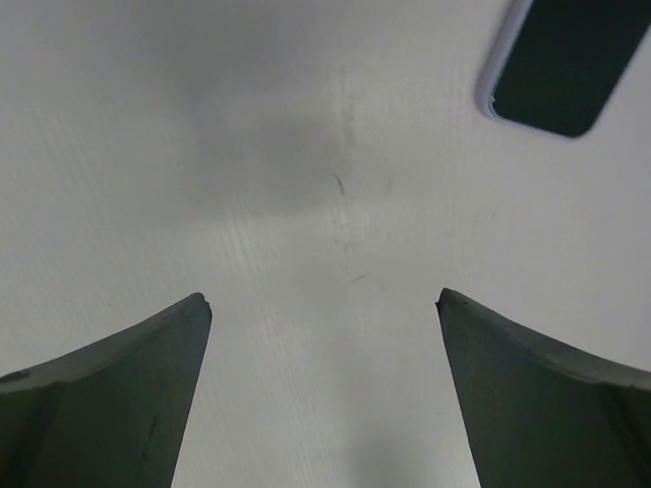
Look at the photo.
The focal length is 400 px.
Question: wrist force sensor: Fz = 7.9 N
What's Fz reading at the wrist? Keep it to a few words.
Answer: 7.9 N

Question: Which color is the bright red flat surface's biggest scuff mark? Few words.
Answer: Surface is whitish, not red; marks are dark

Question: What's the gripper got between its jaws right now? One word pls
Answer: Nothing

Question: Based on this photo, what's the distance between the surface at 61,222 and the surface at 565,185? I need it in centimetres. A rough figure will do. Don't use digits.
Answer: Thirty centimetres.

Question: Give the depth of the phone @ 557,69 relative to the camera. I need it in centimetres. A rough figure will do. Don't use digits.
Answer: Twenty-one centimetres.

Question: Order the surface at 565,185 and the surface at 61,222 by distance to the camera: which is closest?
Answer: The surface at 61,222.

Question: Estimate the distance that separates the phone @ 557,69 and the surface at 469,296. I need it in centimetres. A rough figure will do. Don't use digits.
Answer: Fifteen centimetres.

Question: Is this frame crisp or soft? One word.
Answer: Soft

